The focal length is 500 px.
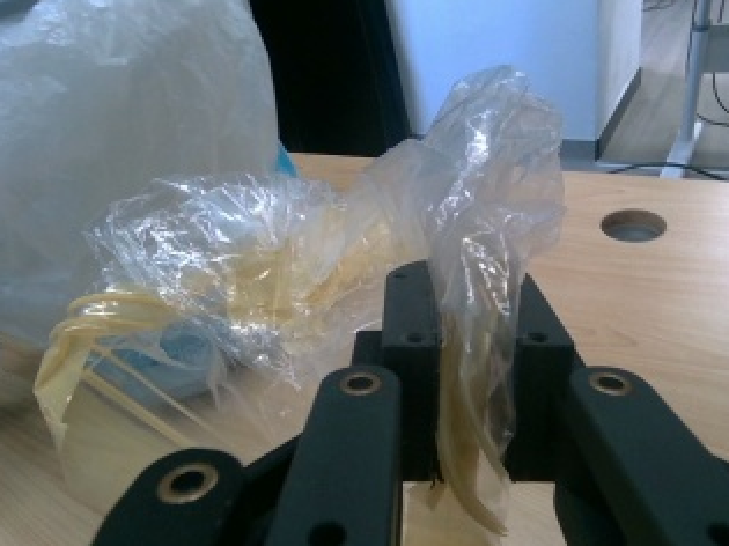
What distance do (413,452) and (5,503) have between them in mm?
357

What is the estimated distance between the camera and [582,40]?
59.54 inches

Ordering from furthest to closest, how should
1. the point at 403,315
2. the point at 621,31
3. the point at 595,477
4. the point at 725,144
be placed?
the point at 621,31 → the point at 725,144 → the point at 403,315 → the point at 595,477

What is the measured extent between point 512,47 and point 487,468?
1801mm

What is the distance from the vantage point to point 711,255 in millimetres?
342

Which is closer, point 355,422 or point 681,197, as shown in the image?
point 355,422

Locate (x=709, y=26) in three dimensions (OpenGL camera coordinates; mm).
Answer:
(1012, 725, -1380)

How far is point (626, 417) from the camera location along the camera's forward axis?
0.203ft

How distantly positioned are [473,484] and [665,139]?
1963mm

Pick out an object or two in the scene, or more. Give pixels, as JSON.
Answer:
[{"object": "bag", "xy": [304, 264]}]

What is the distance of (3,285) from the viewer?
273 millimetres

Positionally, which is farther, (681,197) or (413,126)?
(413,126)

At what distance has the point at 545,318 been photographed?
8.1 cm

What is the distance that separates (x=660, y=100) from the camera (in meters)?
1.93

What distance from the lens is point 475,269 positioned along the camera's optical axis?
0.09 meters

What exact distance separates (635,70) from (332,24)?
4.317ft

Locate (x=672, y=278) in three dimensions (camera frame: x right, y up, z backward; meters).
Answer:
(0.217, -0.004, -0.335)

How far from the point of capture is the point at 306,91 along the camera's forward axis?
5.405 ft
